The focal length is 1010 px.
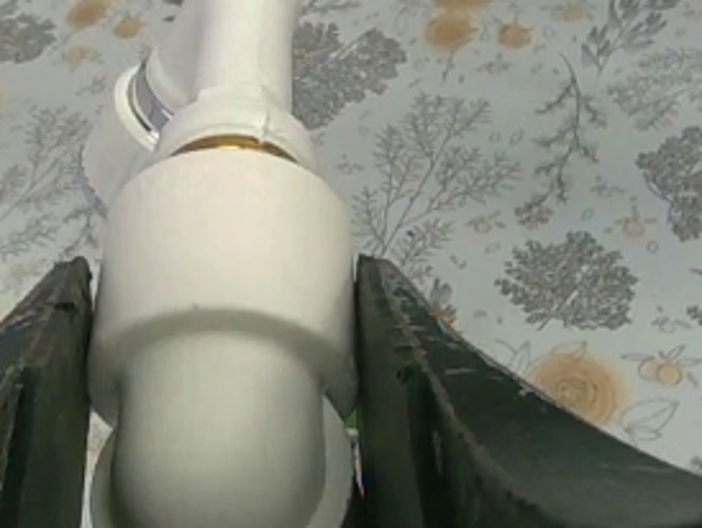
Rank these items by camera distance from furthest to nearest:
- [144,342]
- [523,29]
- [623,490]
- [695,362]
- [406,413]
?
[523,29] > [695,362] > [144,342] > [406,413] > [623,490]

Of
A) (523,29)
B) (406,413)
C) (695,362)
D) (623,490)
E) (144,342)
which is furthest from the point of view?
(523,29)

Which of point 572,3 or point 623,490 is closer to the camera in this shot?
point 623,490

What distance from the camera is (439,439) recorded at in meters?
0.091

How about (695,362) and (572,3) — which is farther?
(572,3)

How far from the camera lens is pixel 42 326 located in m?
0.115

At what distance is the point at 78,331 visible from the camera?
12.4 centimetres

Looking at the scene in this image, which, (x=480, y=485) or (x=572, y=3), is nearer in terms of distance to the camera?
(x=480, y=485)

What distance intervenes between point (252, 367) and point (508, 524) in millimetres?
59

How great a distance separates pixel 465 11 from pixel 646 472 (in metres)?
0.565

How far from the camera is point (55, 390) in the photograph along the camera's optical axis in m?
0.106

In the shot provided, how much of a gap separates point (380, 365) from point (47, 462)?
3.9 cm

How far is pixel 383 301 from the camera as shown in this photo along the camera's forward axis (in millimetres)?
130

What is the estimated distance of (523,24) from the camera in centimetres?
60.4

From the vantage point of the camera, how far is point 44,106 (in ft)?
2.010

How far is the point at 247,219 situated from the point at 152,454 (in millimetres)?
33

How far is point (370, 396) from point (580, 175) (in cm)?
42.5

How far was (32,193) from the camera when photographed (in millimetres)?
568

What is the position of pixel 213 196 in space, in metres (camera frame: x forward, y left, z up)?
(0.134, 0.019, 0.009)

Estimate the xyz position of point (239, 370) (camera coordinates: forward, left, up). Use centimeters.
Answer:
(12.1, 1.4, -1.3)

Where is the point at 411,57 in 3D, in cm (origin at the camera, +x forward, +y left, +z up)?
(59.9, -3.5, 12.4)

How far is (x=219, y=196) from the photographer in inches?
5.28

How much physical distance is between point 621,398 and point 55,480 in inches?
14.92
